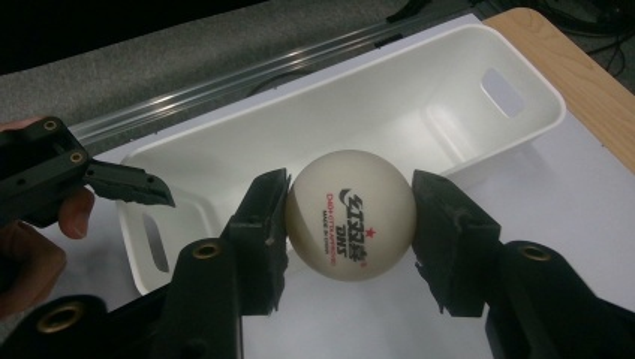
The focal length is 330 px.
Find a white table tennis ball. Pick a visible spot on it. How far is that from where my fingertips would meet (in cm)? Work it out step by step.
Where the fingertips would meet: at (342, 198), depth ~ 11.2 cm
White table tennis ball: at (351, 213), depth ~ 7.8 cm
Forward = object depth - fingertip depth = 7.8 - 11.2 = -3.4 cm
Right of the fingertips ~ -0.1 cm
Down from the fingertips ~ 0.2 cm
Total distance = sqrt(forward**2 + right**2 + down**2) = sqrt((-3.4)**2 + (-0.1)**2 + 0.2**2) = 3.4 cm
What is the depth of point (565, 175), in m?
0.290
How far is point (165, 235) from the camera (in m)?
0.225
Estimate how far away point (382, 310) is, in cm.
24.7
